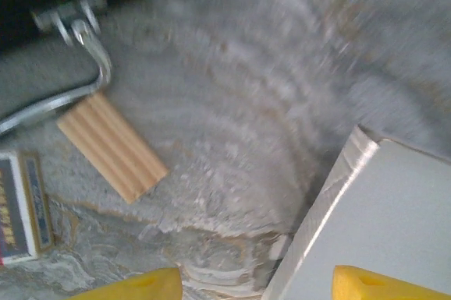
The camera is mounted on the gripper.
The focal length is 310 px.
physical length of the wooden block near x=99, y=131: 6.1cm.
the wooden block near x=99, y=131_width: 3.0cm.
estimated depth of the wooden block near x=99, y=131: 17.0cm.
